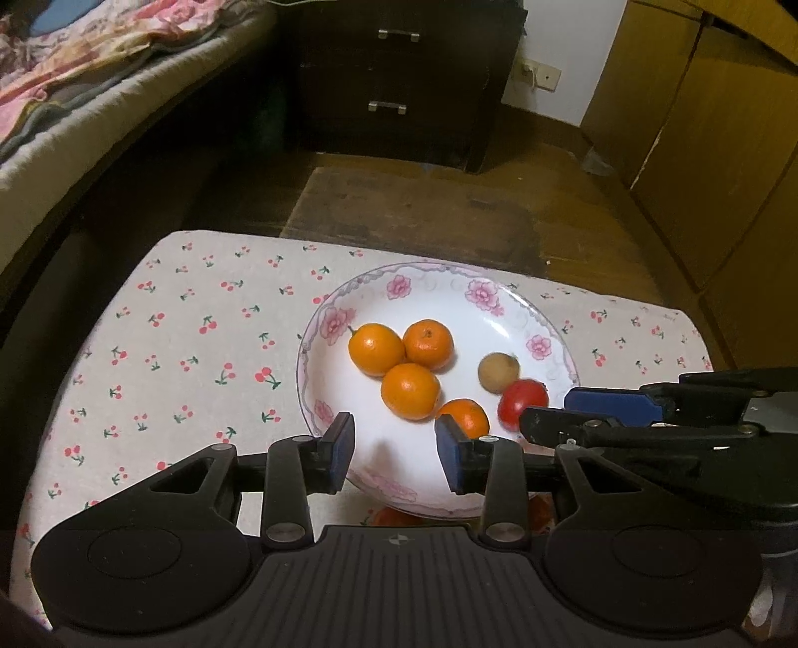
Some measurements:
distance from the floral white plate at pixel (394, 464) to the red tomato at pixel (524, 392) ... 3.4 in.
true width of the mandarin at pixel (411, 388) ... 1.4 in.
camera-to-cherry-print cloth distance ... 9.3 in.
